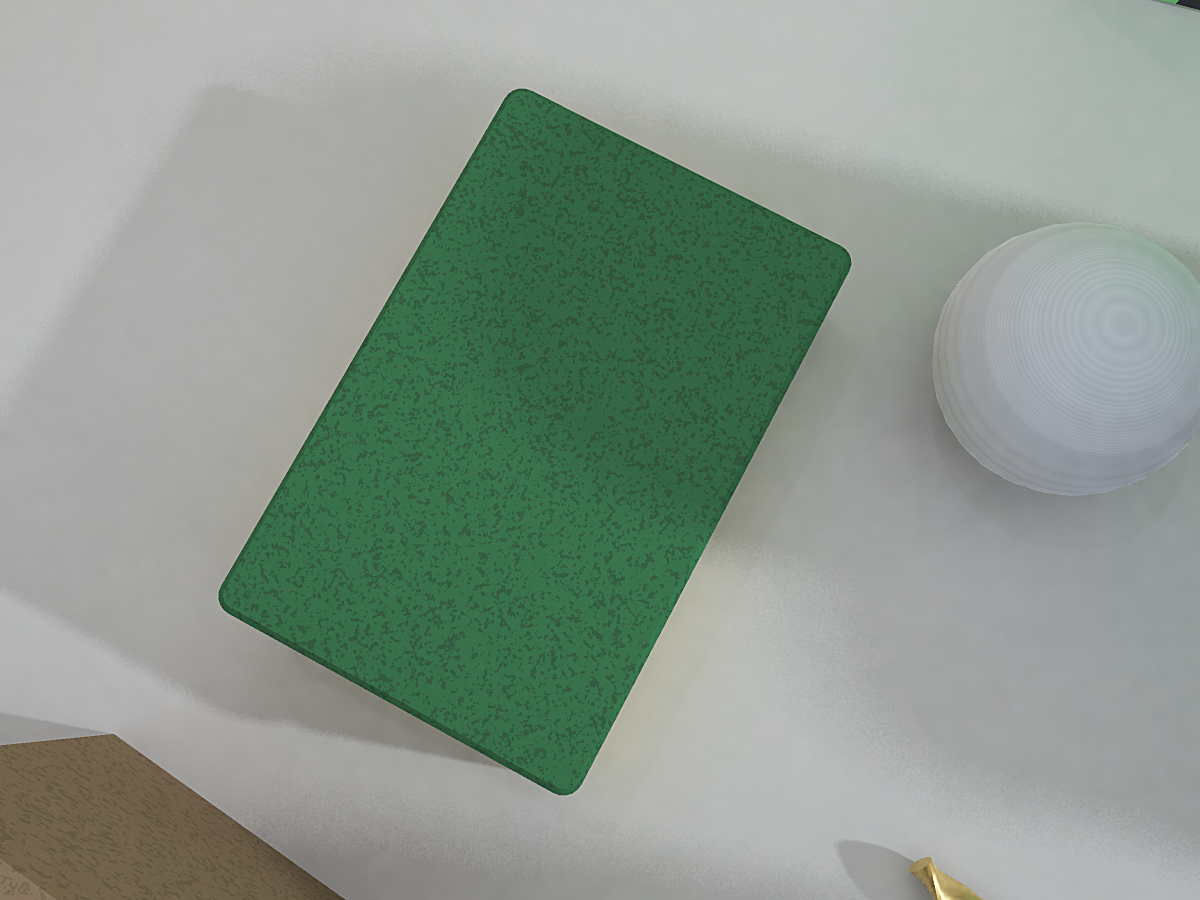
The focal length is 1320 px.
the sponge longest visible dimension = 9.2 cm
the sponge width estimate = 6.0 cm
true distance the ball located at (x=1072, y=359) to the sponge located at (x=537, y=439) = 7.8 cm
